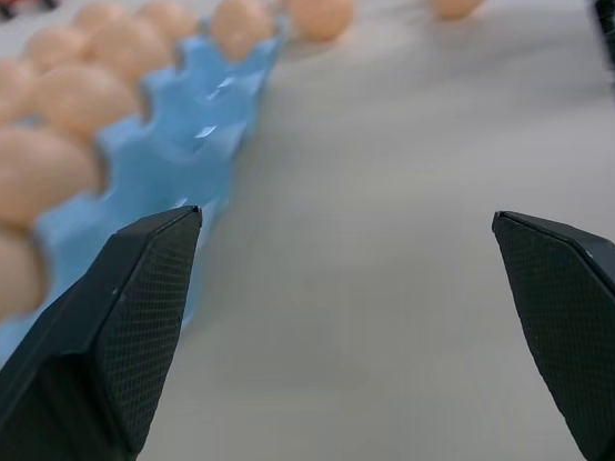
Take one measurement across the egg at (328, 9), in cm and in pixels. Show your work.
Physical span ≈ 4.6 cm
Opposite edges: (289, 9), (354, 9)
Span in the image = 354 - 289 = 65 px
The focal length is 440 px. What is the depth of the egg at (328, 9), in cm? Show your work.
Distance from the camera = focal length × physical span / span in the image = 440 × 4.6 / 65 = 31.1 cm
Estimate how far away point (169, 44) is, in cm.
23.2
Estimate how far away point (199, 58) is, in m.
0.234
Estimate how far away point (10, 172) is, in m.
0.150
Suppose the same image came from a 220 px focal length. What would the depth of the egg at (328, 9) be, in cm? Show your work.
Distance from the camera = focal length × physical span / span in the image = 220 × 4.6 / 65 = 15.6 cm
